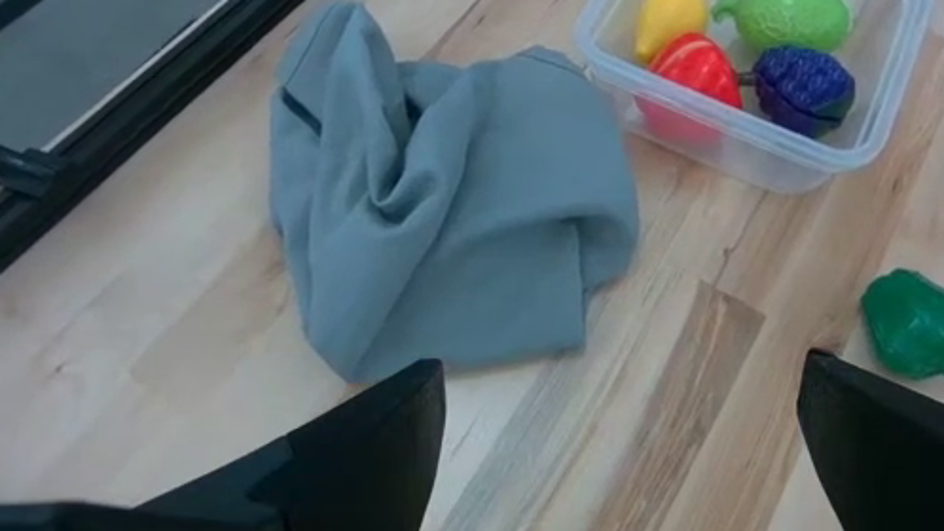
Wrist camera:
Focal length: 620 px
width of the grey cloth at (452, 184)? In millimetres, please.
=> Side to side, the width of the grey cloth at (452, 184) is about 185 mm.
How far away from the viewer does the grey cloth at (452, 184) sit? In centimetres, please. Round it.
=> Measured from the camera, the grey cloth at (452, 184) is 28 cm away.
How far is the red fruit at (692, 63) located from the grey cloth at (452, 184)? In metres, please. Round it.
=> The direct distance between the red fruit at (692, 63) and the grey cloth at (452, 184) works out to 0.15 m.
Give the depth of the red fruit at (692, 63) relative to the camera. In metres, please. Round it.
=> The z-distance from the camera to the red fruit at (692, 63) is 0.34 m.
